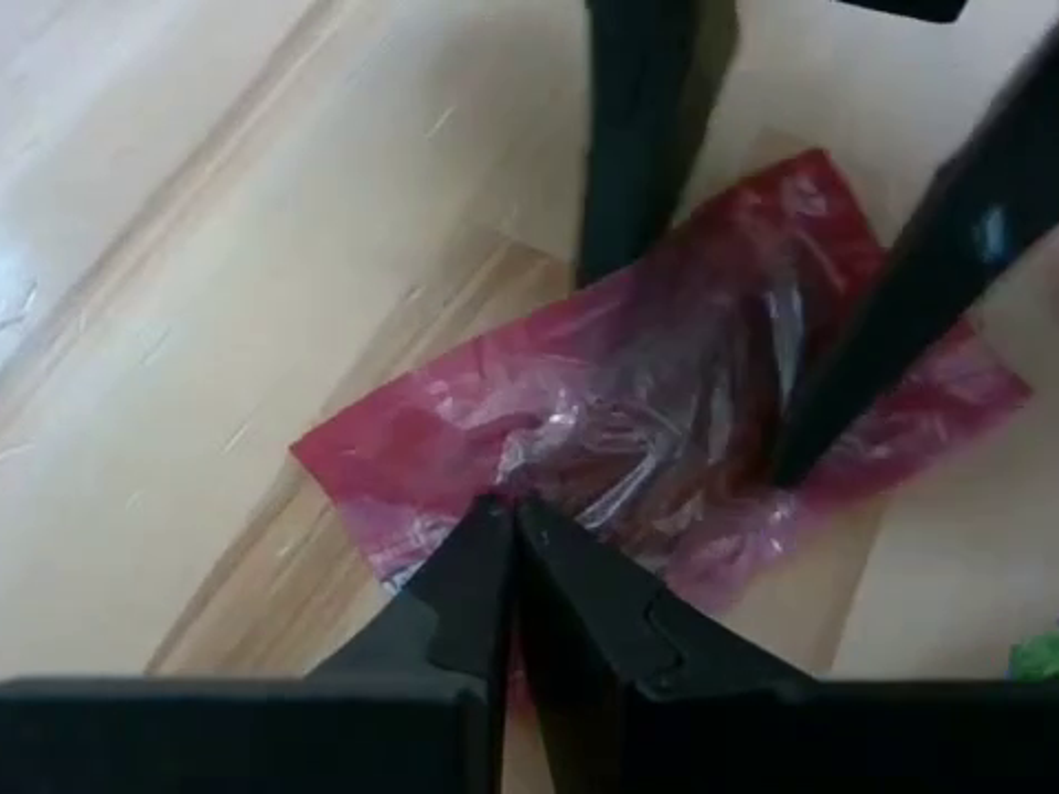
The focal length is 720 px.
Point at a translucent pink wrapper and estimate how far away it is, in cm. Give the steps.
Position in the image: (607, 406)
Endpoints: (585, 289), (749, 576)
Span in pixels = sqrt((749 - 585)^2 + (576 - 289)^2) = 331 px
Actual span: about 5.4 cm
Depth = focal length * actual span / span in pixels = 720 * 5.4 / 331 = 11.7 cm
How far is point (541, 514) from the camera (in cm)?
9.8
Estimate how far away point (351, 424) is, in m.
0.119
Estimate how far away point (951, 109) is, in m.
0.143
